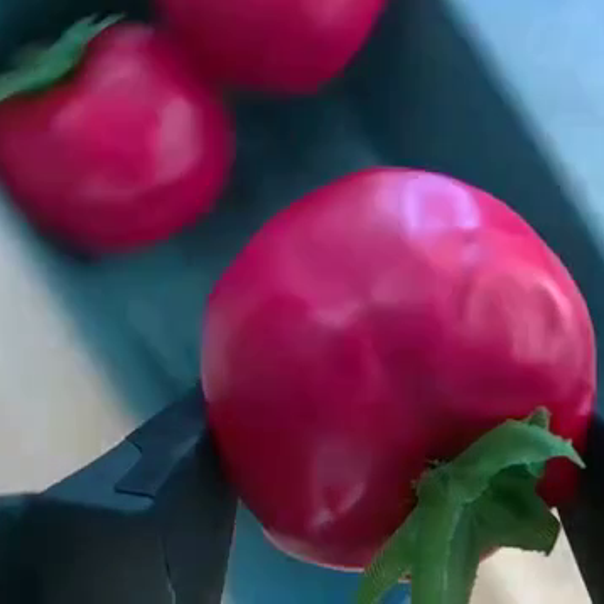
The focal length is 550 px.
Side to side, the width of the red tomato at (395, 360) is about 0.06m.
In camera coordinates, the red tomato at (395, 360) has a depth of 0.07m.
